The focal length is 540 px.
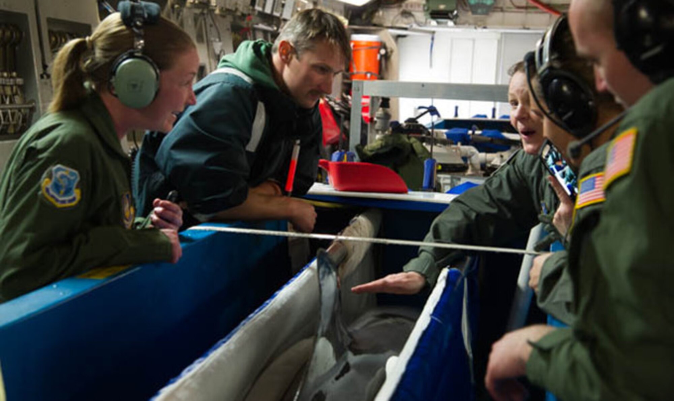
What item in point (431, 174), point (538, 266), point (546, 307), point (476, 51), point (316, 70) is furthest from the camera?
point (476, 51)

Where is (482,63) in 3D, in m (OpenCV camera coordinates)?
(2.61, -2.48, 9.70)

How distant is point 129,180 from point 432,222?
1282mm

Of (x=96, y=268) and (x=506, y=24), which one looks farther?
(x=506, y=24)

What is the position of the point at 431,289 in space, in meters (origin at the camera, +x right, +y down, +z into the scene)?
(0.31, 0.29, 1.74)

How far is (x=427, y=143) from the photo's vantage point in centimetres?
397

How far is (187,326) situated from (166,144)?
0.52 m

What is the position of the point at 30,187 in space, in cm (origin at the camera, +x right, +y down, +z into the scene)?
(-57, -2, 100)

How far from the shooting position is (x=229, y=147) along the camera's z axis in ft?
5.08

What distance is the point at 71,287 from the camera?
102 cm

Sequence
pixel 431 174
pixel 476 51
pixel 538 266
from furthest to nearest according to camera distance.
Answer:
pixel 476 51 → pixel 431 174 → pixel 538 266

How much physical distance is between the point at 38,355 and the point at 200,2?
343 cm

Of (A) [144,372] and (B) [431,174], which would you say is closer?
(A) [144,372]

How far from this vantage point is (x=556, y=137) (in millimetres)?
1095

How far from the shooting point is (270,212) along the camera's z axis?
67.9 inches

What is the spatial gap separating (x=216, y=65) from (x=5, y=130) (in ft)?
7.19

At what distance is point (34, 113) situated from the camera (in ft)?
8.13

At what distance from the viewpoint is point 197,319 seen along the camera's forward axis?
1.49 metres

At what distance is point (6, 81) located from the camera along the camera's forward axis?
7.47ft

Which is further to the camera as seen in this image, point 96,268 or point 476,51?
point 476,51

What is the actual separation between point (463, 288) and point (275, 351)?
532mm

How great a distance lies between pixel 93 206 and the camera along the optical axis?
1117 millimetres

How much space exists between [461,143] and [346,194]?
3.15 metres
